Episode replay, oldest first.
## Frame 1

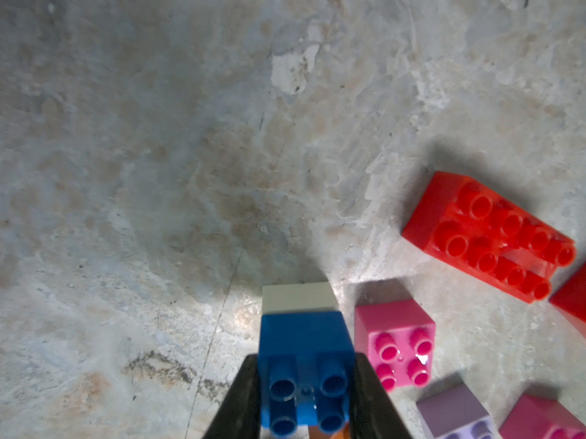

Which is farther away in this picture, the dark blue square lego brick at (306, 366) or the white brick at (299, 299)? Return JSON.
{"estimate": "white brick"}
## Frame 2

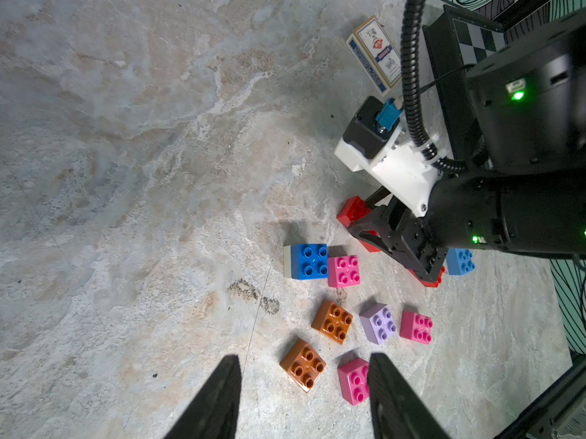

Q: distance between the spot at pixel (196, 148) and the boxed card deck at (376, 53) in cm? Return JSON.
{"estimate_cm": 29.3}
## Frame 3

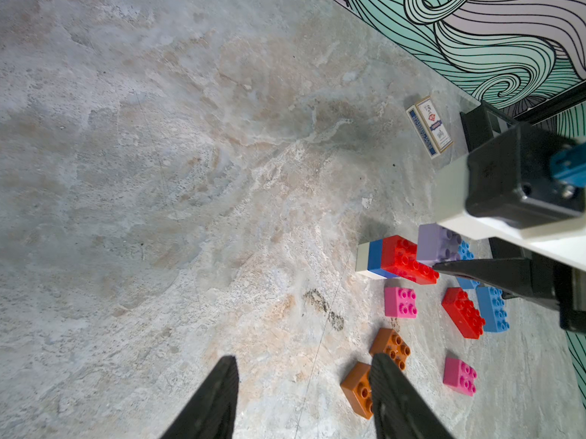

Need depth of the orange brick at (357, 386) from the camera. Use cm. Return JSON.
{"estimate_cm": 24.0}
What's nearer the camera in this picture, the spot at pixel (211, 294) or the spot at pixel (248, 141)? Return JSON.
{"estimate": "spot at pixel (211, 294)"}
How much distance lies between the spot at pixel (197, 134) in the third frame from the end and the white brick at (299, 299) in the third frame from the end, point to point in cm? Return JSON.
{"estimate_cm": 7.6}
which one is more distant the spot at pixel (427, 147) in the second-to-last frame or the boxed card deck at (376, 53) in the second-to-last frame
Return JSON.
{"estimate": "boxed card deck at (376, 53) in the second-to-last frame"}
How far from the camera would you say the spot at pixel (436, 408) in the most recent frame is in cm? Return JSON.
{"estimate_cm": 29.1}
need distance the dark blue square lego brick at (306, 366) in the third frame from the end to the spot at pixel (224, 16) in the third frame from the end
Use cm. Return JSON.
{"estimate_cm": 11.8}
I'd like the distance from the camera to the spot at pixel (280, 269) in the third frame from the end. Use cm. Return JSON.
{"estimate_cm": 11.8}
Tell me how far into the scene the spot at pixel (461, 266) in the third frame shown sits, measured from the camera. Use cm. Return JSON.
{"estimate_cm": 20.9}
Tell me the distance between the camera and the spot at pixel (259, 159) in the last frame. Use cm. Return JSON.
{"estimate_cm": 27.0}
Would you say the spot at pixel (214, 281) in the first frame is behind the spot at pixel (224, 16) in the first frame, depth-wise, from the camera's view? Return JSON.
{"estimate": true}
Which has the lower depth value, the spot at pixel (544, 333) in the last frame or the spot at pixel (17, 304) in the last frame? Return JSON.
{"estimate": "spot at pixel (17, 304) in the last frame"}
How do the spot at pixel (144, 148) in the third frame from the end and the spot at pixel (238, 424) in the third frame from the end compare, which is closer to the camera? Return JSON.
{"estimate": "spot at pixel (238, 424) in the third frame from the end"}
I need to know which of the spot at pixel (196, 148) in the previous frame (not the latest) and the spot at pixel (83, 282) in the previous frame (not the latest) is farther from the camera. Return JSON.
{"estimate": "spot at pixel (196, 148) in the previous frame (not the latest)"}
